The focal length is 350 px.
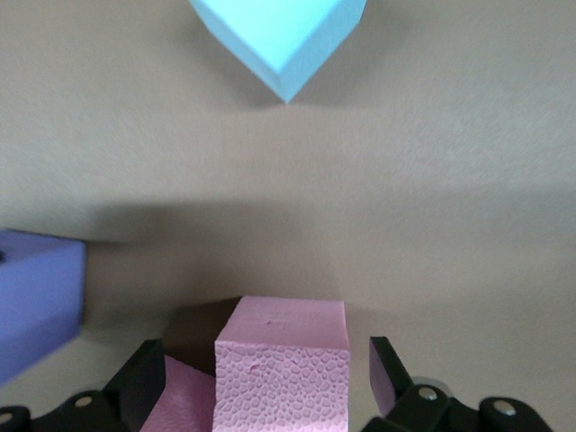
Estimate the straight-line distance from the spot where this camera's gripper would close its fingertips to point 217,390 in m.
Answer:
0.029

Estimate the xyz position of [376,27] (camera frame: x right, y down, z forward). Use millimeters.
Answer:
(47, -104, 189)

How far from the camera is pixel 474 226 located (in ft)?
0.644

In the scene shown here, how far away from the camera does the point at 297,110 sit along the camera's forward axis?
0.195 metres

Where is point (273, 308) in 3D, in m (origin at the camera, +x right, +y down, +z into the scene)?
(-0.009, 0.049, 0.188)

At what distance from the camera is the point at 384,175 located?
0.196m

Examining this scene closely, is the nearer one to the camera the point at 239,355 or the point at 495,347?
the point at 239,355

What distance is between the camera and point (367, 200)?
0.198m

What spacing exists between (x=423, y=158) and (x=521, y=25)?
0.282 feet

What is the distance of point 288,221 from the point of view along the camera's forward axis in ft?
0.654

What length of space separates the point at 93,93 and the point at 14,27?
0.058 meters

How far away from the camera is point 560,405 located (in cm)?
20.3

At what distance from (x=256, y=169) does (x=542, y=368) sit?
0.664 ft

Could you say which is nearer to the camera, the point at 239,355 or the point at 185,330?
the point at 239,355

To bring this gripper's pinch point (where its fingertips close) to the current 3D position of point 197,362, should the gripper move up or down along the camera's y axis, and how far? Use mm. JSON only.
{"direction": "down", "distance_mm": 29}

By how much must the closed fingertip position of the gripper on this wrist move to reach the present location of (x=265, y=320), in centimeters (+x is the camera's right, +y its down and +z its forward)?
(-0.1, -0.9, 0.7)

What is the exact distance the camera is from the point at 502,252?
197 mm

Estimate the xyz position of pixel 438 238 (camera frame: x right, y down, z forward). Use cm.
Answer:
(8.5, 1.2, 19.8)

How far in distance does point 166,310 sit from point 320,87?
15.9 cm

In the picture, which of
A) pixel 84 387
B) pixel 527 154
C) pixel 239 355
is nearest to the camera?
pixel 239 355

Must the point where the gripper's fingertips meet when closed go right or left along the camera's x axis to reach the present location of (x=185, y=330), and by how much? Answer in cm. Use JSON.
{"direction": "left", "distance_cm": 5.2}

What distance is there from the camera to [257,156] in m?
0.197

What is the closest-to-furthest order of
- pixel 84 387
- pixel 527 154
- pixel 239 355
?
pixel 239 355 < pixel 527 154 < pixel 84 387

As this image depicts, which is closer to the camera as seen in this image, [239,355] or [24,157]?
[239,355]

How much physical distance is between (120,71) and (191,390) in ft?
0.605

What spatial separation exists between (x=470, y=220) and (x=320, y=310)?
0.098 m

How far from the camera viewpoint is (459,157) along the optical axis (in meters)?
0.193
